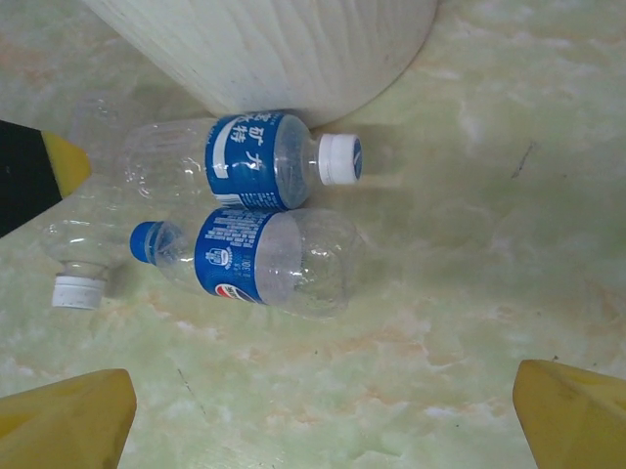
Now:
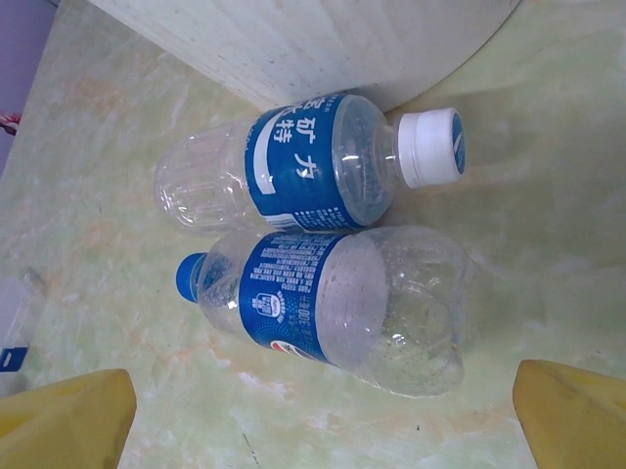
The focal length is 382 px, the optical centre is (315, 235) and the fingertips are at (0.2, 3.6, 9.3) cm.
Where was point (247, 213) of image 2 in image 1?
[202, 191]
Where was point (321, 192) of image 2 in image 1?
[263, 181]
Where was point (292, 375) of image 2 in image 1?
[223, 321]
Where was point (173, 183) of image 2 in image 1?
[138, 161]
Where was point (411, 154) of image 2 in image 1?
[326, 162]
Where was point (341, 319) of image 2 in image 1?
[272, 267]
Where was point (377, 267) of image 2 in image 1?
[297, 234]
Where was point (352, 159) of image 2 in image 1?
[284, 160]
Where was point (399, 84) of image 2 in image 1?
[322, 111]
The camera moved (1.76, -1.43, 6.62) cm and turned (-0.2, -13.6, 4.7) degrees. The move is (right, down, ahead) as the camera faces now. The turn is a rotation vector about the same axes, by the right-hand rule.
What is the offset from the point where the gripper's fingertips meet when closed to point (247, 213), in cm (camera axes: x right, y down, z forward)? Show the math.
Match in image 1: (202, 191)
Lens distortion: small
Corrected for the turn = (202, 191) rotated by (0.2, 13.6, -4.7) degrees = (293, 197)
Shift in x = 293 - 247 = 46 px
Pixels from centre = 293 - 315 = -22 px
Depth = (focal length * move right - pixels from centre * move ahead) / shift = (382 * 1.76 - (-22) * 6.62) / 46 = (672.32 - (-145.64)) / 46 = 817.96 / 46 = 17.8 cm
Right of the camera = (x - centre x) * depth / focal length = (247 - 315) * 17.8 / 382 = -3.2 cm
Down from the camera = (y - centre y) * depth / focal length = (213 - 235) * 17.8 / 382 = -1.0 cm
From the fingertips = (right, down, depth) - fingertips = (-3.2, -1.0, 17.8) - (0.2, 3.6, 9.3) = (-3.4, -4.6, 8.5) cm
Would closing now pinch that exact spot? no
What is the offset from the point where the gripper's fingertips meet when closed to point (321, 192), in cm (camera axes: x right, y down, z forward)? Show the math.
Match in image 1: (263, 181)
Lens distortion: small
Corrected for the turn = (263, 181) rotated by (0.2, 13.6, -4.7) degrees = (350, 181)
Shift in x = 350 - 321 = 29 px
Pixels from centre = 350 - 315 = 35 px
Depth = (focal length * move right - pixels from centre * move ahead) / shift = (382 * 1.76 - 35 * 6.62) / 29 = (672.32 - 231.7) / 29 = 440.62 / 29 = 15.2 cm
Right of the camera = (x - centre x) * depth / focal length = (321 - 315) * 15.2 / 382 = 0.2 cm
Down from the camera = (y - centre y) * depth / focal length = (192 - 235) * 15.2 / 382 = -1.7 cm
From the fingertips = (right, down, depth) - fingertips = (0.2, -1.7, 15.2) - (0.2, 3.6, 9.3) = (0.0, -5.3, 5.9) cm
Would closing now pinch that exact spot? no
